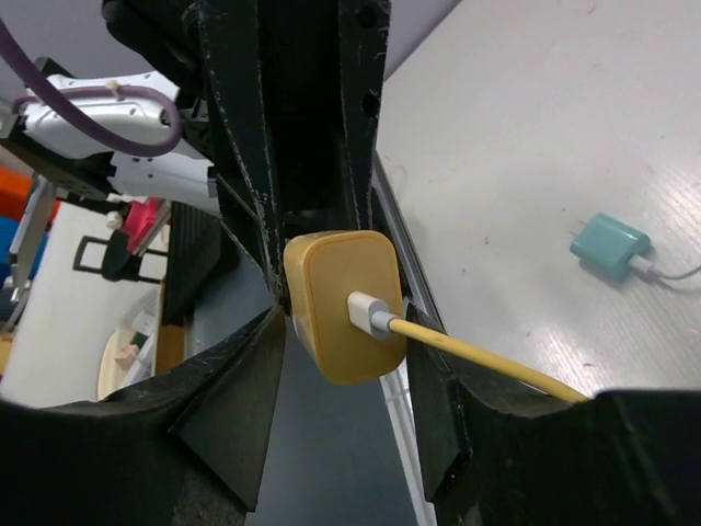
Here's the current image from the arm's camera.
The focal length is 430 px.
Which sideways nudge to the yellow plug at 330,265 is the risky one with the teal plug at 607,243 nearby, right or left from the camera's view?
Answer:
Right.
In a pixel editor, which arrow, left or right, would you hold to drag a marker placed on the teal plug at 607,243 over to the yellow plug at 330,265?
Answer:
Left.
